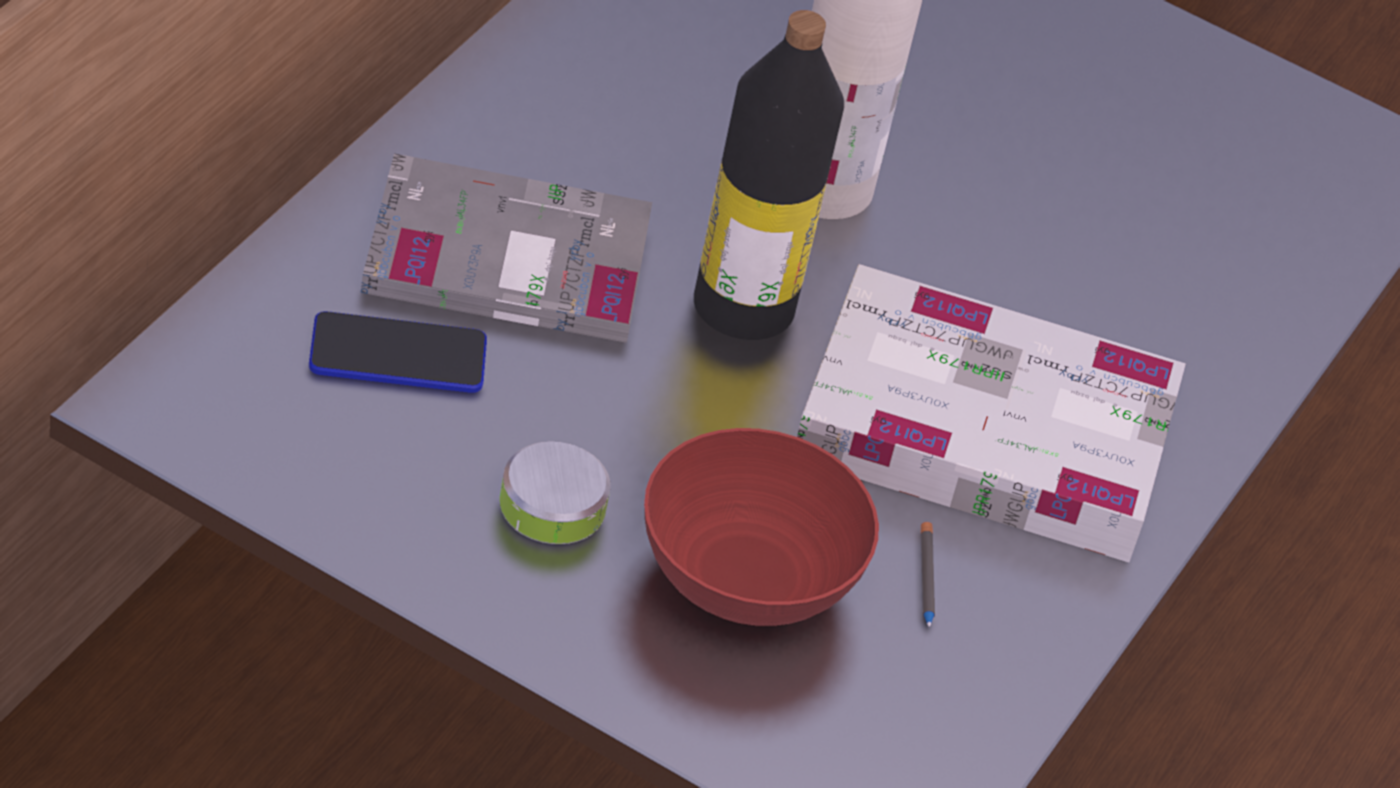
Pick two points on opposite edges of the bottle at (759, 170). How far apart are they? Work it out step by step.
True size ≈ 8.7 cm
Edges: (721, 162), (825, 186)
Size in the image = √((825 - 721)² + (186 - 162)²) = 107 px
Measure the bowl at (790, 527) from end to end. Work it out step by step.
True size ≈ 18.1 cm
Edges: (646, 527), (878, 527)
Size in the image = 878 - 646 = 232 px
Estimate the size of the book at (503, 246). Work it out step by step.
True size ≈ 22.4 cm
Edges: (376, 222), (639, 272)
Size in the image = √((639 - 376)² + (272 - 222)²) = 268 px
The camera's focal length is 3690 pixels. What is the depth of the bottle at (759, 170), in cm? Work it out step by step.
Depth = focal length · true size / size in the image = 3690 · 8.7 / 107 = 300.0 cm
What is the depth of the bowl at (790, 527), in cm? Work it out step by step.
Depth = focal length · true size / size in the image = 3690 · 18.1 / 232 = 287.9 cm
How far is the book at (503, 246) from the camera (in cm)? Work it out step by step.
Depth = focal length · true size / size in the image = 3690 · 22.4 / 268 = 308.4 cm
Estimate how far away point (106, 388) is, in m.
2.942
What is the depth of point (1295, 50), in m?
4.495
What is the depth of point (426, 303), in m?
3.061
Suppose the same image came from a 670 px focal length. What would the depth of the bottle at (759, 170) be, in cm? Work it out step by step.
Depth = focal length · true size / size in the image = 670 · 8.7 / 107 = 54.5 cm
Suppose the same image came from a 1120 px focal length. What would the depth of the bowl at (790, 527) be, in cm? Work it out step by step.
Depth = focal length · true size / size in the image = 1120 · 18.1 / 232 = 87.4 cm
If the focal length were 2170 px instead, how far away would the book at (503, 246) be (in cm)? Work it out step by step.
Depth = focal length · true size / size in the image = 2170 · 22.4 / 268 = 181.4 cm
